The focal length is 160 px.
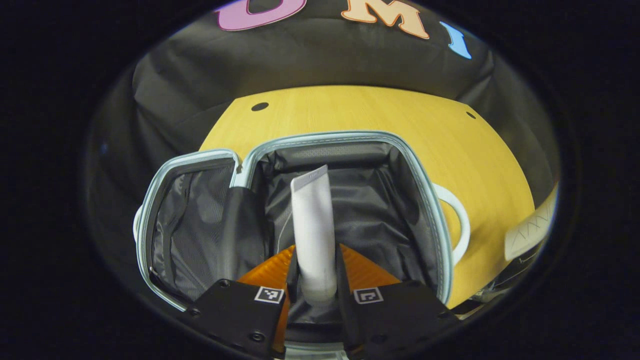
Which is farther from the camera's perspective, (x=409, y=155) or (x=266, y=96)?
(x=266, y=96)

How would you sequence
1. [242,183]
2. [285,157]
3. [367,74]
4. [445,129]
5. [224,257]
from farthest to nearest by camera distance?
[367,74] → [445,129] → [285,157] → [242,183] → [224,257]

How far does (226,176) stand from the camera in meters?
0.20

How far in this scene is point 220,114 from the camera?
1.620 feet

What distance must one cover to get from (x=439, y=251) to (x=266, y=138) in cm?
37.7

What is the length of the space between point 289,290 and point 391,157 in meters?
0.23

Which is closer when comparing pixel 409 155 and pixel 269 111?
pixel 409 155

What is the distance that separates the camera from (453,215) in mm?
209

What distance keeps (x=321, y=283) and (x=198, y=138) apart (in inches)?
30.39

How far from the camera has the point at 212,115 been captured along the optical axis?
0.49 metres

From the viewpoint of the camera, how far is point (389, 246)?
0.596 feet

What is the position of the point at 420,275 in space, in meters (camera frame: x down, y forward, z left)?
(0.133, 0.140, -0.128)

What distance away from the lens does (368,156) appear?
0.736 feet

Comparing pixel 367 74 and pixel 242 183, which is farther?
pixel 367 74

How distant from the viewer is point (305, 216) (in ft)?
0.37

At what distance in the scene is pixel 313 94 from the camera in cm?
43.1

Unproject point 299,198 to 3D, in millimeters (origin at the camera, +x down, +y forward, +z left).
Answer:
(13, 117, 14)

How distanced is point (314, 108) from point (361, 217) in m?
0.34

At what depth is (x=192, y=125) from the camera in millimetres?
477

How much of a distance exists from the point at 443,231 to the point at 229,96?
0.70 m

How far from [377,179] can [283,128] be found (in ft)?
0.81

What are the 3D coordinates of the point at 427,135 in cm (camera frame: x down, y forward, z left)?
(-13.8, 32.4, -27.5)

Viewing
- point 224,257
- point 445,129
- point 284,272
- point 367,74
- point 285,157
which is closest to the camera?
point 284,272
